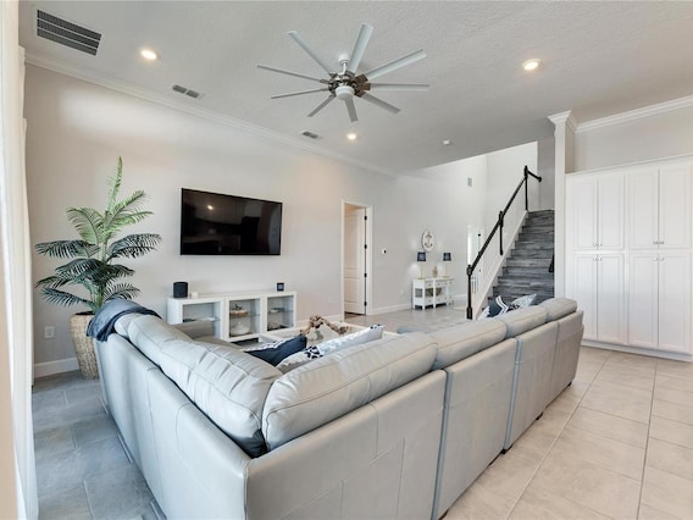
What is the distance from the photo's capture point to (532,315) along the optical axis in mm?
2225

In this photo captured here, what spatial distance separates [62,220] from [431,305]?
6.66m

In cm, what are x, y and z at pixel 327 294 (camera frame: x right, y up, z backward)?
(-33, -61, -582)

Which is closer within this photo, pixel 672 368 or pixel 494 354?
pixel 494 354

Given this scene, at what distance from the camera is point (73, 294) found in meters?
3.37

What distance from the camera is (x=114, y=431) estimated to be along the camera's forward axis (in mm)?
2259

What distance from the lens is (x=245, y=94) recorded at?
3.85 metres

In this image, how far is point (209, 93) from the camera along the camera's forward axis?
384 centimetres

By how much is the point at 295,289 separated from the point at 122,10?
12.4 feet

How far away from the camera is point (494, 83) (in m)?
3.52

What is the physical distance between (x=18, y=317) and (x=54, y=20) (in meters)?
2.90

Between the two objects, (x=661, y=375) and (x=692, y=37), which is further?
(x=661, y=375)

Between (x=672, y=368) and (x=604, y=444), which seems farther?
(x=672, y=368)

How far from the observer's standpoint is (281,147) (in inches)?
203

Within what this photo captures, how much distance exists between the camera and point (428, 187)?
797 centimetres

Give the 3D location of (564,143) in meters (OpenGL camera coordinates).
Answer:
(2.90, 1.55, -4.39)

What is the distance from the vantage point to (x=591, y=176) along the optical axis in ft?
13.9

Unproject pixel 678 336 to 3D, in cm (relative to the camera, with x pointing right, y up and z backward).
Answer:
(372, -85, -368)

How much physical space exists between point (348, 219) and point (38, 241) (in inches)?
191

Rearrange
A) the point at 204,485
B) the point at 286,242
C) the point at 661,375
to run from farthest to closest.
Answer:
the point at 286,242 > the point at 661,375 > the point at 204,485

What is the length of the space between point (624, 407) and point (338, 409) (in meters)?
2.82

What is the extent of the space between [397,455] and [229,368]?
67 centimetres

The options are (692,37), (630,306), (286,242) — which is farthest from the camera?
(286,242)
